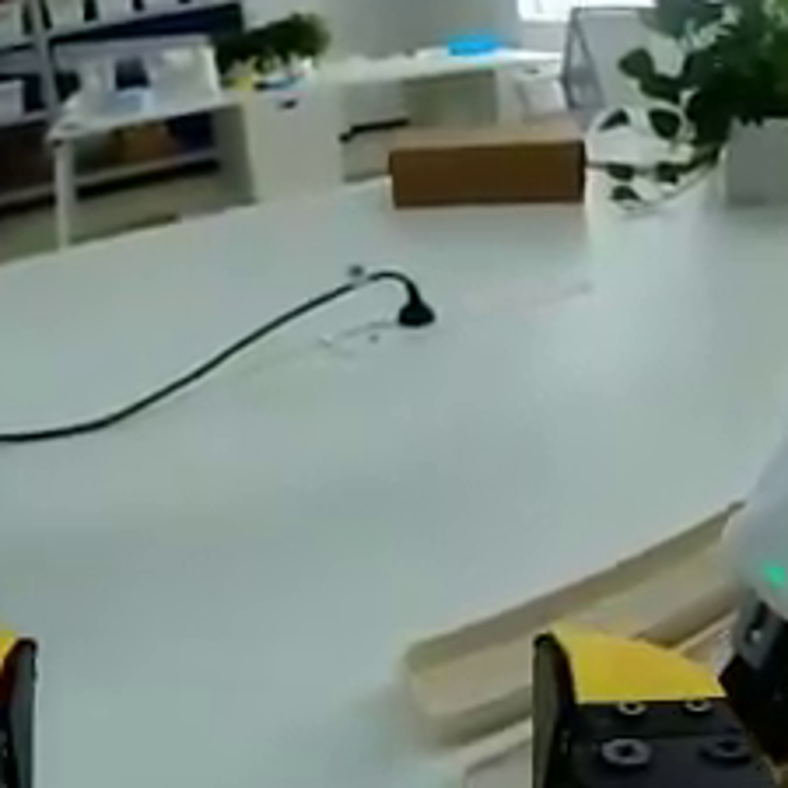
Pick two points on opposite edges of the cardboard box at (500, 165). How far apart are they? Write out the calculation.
Real size ~ 29.7 cm
Endpoints: (390, 170), (582, 162)
Size in pixels = sqrt((582 - 390)**2 + (170 - 162)**2) = 192 px
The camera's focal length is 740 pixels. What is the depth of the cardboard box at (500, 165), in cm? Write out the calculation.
Depth = focal length * real size / size in pixels = 740 * 29.7 / 192 = 114.5 cm
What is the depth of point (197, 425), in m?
0.613
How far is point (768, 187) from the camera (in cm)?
95.6
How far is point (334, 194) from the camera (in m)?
1.279
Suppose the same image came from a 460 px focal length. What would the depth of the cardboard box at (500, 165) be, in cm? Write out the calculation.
Depth = focal length * real size / size in pixels = 460 * 29.7 / 192 = 71.2 cm
